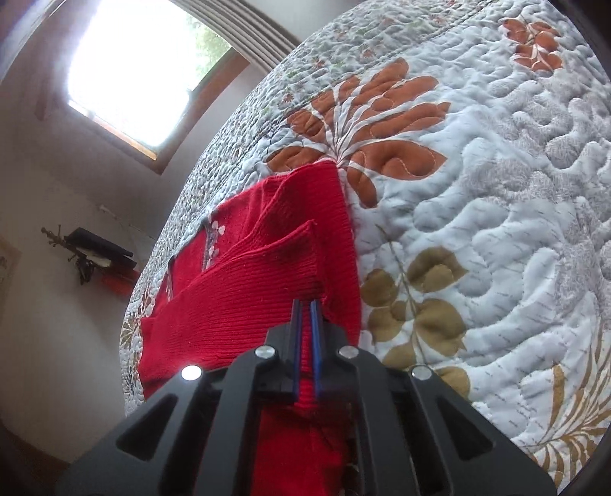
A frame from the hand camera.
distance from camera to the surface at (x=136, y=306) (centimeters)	61
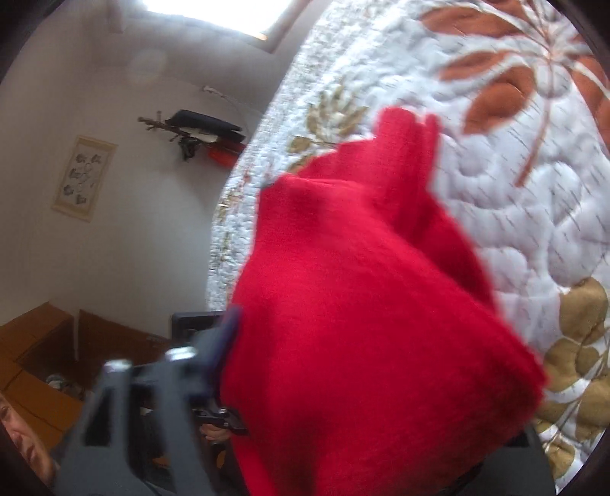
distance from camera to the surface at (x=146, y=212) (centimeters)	199
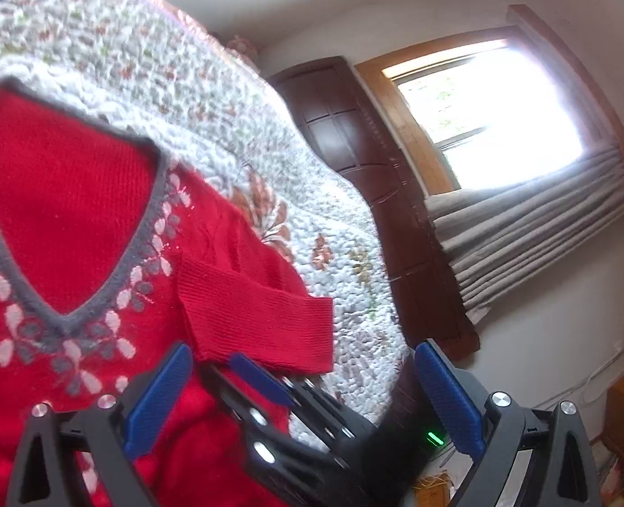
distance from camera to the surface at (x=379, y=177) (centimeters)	126
